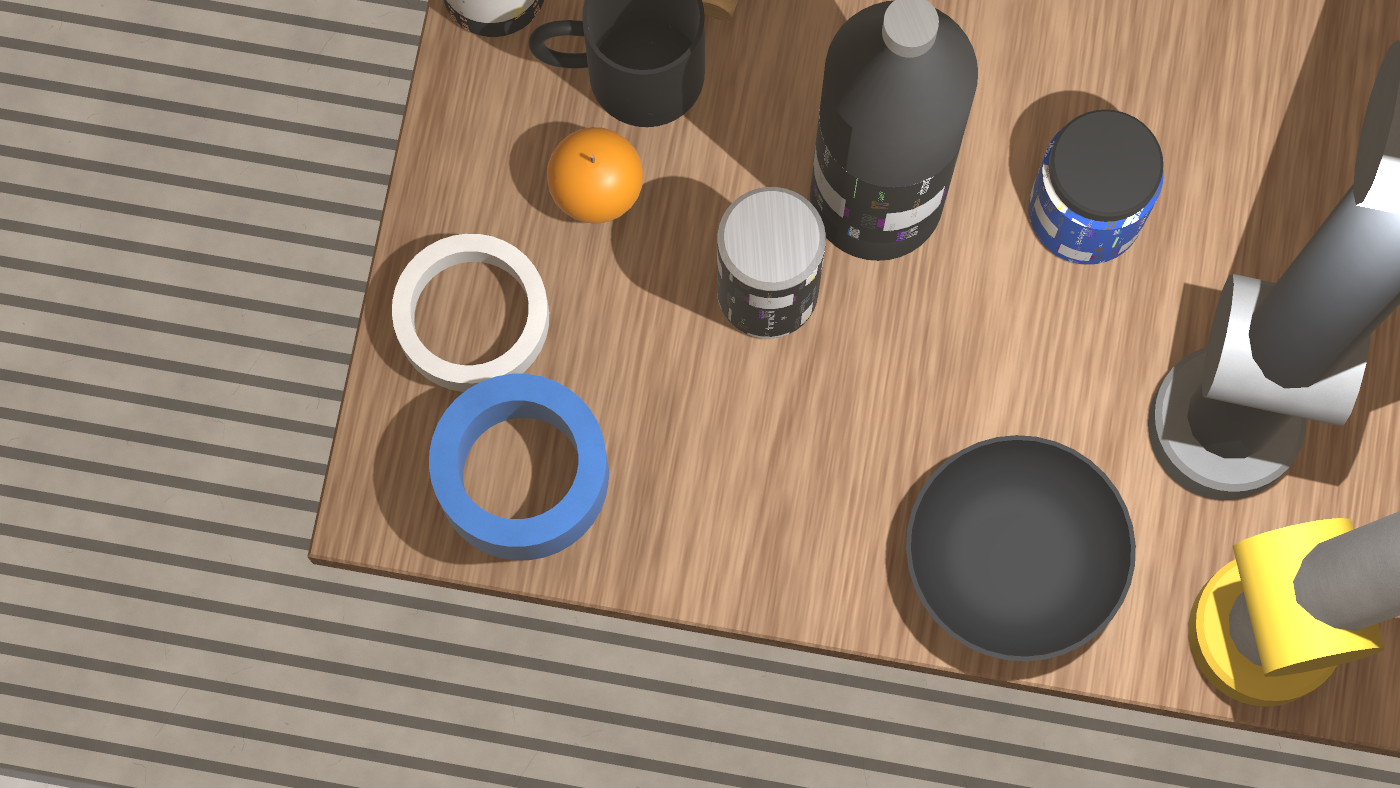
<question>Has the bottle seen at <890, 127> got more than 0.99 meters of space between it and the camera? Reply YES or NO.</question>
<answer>YES</answer>
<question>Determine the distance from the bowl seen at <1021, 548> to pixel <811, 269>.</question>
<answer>0.23 meters</answer>
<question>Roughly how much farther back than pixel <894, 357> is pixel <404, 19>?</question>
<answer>0.73 meters</answer>
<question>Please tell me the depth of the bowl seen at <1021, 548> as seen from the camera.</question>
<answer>1.72 meters</answer>
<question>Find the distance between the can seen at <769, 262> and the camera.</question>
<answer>1.65 meters</answer>
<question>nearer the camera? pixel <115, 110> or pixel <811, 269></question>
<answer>pixel <811, 269></answer>
